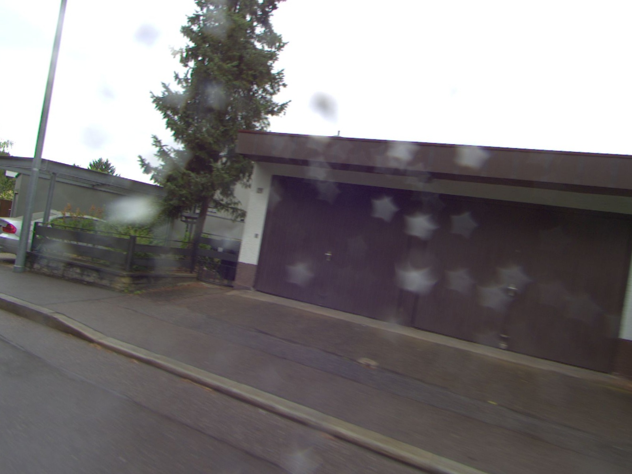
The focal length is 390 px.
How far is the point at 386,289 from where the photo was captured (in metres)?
6.84

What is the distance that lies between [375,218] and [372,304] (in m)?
1.47

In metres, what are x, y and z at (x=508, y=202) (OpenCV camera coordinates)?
(3.08, -0.54, 6.26)

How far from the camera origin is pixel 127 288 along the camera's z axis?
6913mm

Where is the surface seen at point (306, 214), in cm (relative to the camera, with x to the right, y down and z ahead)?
(-19, -42, 753)

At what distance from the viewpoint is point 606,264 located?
5.72 m

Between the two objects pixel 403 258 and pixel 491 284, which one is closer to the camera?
pixel 491 284

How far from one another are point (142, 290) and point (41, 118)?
4382mm

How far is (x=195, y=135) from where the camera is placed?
8.20 metres

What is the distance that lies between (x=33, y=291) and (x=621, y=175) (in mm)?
8959

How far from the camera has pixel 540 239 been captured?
6068mm

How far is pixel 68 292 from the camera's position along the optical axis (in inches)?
259

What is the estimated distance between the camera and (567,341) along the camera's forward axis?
5818 mm

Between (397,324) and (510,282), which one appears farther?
(397,324)

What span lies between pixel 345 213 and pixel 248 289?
2445 millimetres

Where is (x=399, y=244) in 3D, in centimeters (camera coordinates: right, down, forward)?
(147, 13, 684)

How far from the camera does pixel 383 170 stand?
671 centimetres

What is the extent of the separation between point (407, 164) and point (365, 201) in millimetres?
1143

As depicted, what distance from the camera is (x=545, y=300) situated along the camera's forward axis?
5.98 m

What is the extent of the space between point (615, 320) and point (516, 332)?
1326 mm

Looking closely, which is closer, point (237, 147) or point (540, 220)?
point (540, 220)
